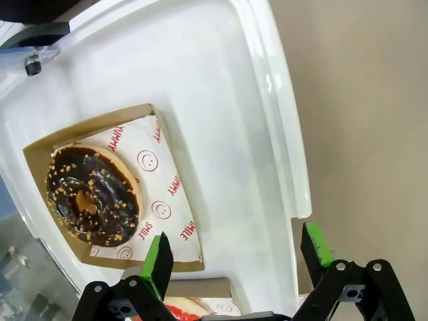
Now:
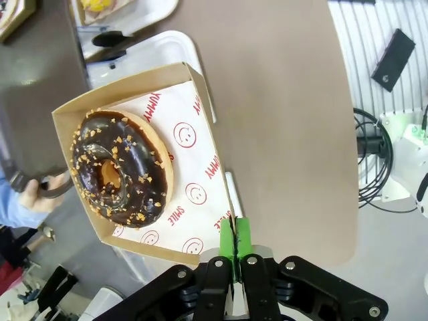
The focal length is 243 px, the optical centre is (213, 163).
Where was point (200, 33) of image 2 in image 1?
out of view
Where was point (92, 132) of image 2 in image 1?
moved
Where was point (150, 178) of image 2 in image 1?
moved
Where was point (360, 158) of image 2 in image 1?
out of view
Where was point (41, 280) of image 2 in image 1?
[24, 304]
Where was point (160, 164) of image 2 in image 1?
moved
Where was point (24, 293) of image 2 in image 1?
[7, 318]
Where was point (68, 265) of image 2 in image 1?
[47, 292]
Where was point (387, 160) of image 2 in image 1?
out of view
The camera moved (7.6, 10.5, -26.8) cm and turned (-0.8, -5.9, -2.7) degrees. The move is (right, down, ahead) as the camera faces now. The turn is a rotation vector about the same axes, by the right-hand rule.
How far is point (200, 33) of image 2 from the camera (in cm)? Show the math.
Same point in image 1: out of view, so can't triangulate
Estimated depth ≈ 38.1 cm
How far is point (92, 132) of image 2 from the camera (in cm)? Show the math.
Same point in image 1: it moved, so can't triangulate
Estimated depth ≈ 15.4 cm
